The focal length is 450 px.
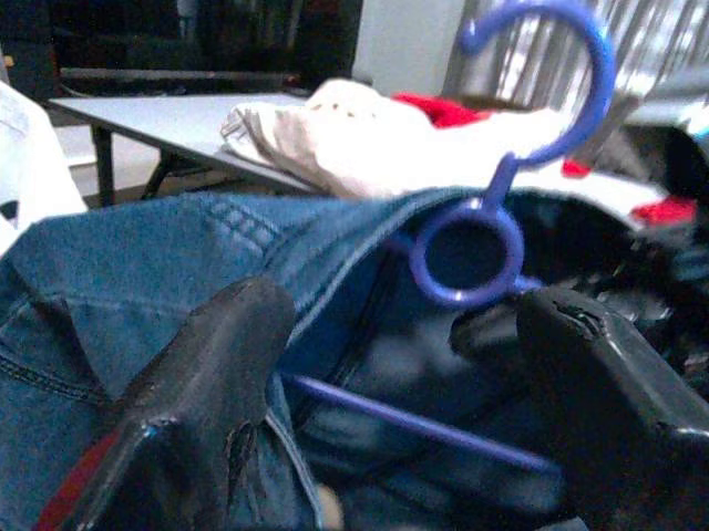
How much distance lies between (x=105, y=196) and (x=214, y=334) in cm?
93.9

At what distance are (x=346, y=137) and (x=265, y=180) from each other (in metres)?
0.138

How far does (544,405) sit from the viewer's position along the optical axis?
0.085 m

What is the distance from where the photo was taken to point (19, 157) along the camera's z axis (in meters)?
0.582

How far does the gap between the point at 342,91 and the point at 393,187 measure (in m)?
0.317

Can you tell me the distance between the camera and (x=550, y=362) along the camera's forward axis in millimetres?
83

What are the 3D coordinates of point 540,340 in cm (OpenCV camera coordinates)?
(3.6, 1.4, 8.7)

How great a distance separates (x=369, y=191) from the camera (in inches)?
22.01

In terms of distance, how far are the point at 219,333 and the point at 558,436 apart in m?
0.061

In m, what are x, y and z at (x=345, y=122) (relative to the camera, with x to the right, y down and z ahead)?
(-0.014, -0.197, 0.619)

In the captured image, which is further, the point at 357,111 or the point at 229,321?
the point at 357,111

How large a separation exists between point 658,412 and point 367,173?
518mm

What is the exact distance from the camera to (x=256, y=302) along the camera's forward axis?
3.41 inches

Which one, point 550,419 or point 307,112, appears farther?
point 307,112

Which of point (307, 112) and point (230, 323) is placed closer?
point (230, 323)

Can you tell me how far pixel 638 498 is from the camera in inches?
2.44

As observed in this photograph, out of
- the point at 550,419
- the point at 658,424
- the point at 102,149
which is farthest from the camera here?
the point at 102,149

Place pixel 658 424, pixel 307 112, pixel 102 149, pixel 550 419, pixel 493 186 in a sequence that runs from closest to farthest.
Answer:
pixel 658 424 < pixel 550 419 < pixel 493 186 < pixel 307 112 < pixel 102 149

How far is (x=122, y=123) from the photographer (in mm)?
766

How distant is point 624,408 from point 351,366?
123mm

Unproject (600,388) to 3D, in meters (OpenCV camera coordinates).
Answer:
(0.037, 0.019, 0.068)

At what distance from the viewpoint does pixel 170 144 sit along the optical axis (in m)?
0.704

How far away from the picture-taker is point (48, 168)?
1.982 feet
